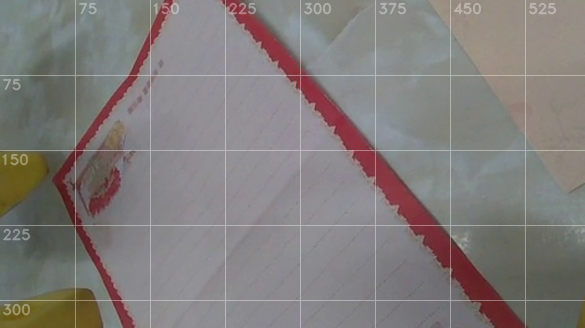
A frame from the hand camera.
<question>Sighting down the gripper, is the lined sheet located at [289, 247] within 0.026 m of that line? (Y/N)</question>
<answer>N</answer>
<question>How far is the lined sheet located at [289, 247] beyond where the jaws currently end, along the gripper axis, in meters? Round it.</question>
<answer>approximately 0.09 m</answer>
